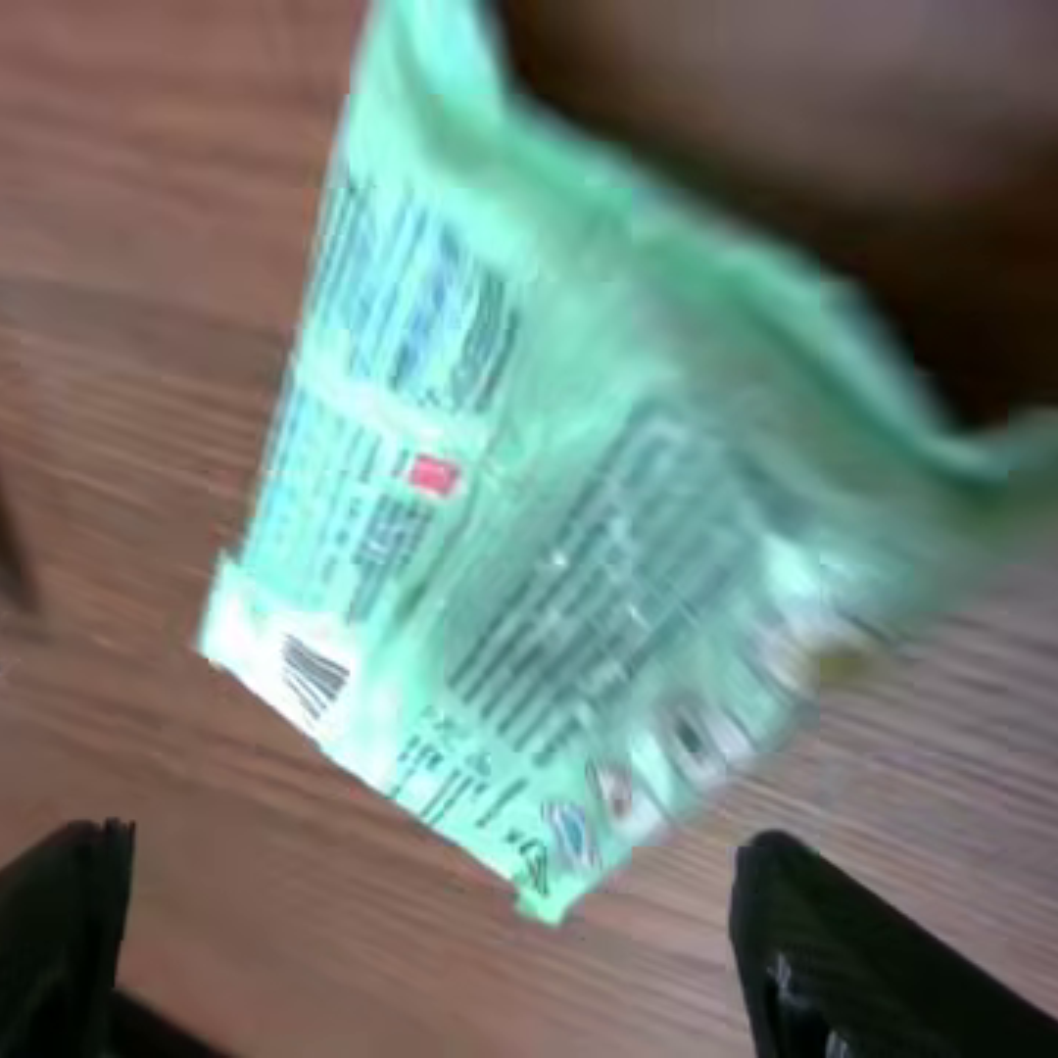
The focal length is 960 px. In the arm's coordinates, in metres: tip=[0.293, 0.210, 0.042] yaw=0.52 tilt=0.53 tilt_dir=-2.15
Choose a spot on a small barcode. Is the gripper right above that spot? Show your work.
Small barcode: at (315, 677)
Spot straight below the gripper: (553, 678)
Error right in the image ≈ -0.041 m
Error up in the image ≈ -0.025 m
Image right, in the arm's axes = (cos(yaw), sin(yaw)) = (cos(0.52), sin(0.52)) = (0.868, 0.497)
Image up, in the arm's axes = (-sin(yaw), cos(yaw)) = (-0.497, 0.868)
Move = error right × image right + error up × image up = -0.041 × (0.868, 0.497) + (-0.025) × (-0.497, 0.868) = (-0.023, -0.042) m
New position = tip + move = (0.293, 0.210) + (-0.023, -0.042) = (0.270, 0.168) m
Length of the move = √((-0.023)² + (-0.042)²) = 0.048 m
Lined up (within 0.02 m)? 0.048 ≥ 0.02, so no
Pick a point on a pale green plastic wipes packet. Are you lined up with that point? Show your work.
Pale green plastic wipes packet: at (630, 501)
Spot straight below the gripper: (553, 678)
Error right in the image ≈ 0.006 m
Error up in the image ≈ 0.029 m
Image right, in the arm's axes = (cos(yaw), sin(yaw)) = (cos(0.52), sin(0.52)) = (0.868, 0.497)
Image up, in the arm's axes = (-sin(yaw), cos(yaw)) = (-0.497, 0.868)
Move = error right × image right + error up × image up = 0.006 × (0.868, 0.497) + 0.029 × (-0.497, 0.868) = (-0.009, 0.028) m
New position = tip + move = (0.293, 0.210) + (-0.009, 0.028) = (0.284, 0.238) m
Length of the move = √((-0.009)² + 0.028²) = 0.029 m
Lined up (within 0.02 m)? 0.029 ≥ 0.02, so no
